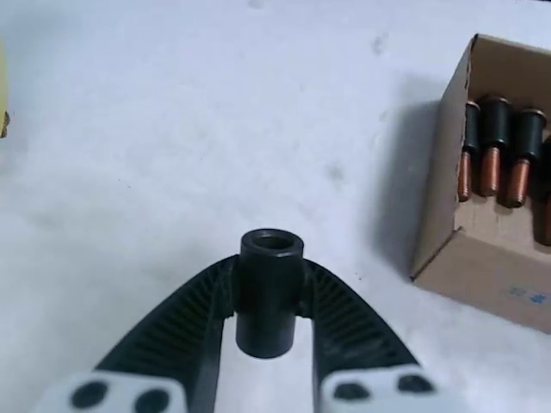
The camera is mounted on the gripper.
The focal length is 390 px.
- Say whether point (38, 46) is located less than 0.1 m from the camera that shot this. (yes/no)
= No
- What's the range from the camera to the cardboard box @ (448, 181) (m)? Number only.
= 0.188
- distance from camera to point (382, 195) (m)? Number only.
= 0.224
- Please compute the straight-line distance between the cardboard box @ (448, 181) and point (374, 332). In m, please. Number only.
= 0.118
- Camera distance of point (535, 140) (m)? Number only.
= 0.227
